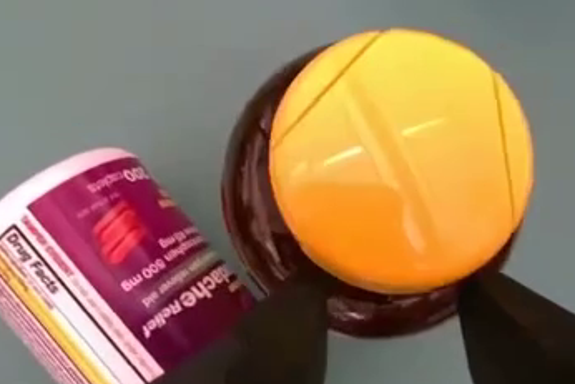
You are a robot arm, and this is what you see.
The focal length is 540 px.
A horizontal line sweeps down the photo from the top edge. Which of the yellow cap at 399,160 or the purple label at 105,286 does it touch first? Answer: the yellow cap
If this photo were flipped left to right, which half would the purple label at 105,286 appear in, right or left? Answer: right
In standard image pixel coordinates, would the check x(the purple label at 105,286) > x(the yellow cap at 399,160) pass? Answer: no
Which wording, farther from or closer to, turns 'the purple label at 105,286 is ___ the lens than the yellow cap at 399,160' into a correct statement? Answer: farther from
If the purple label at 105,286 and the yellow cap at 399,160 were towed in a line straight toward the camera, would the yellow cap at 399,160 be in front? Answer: yes
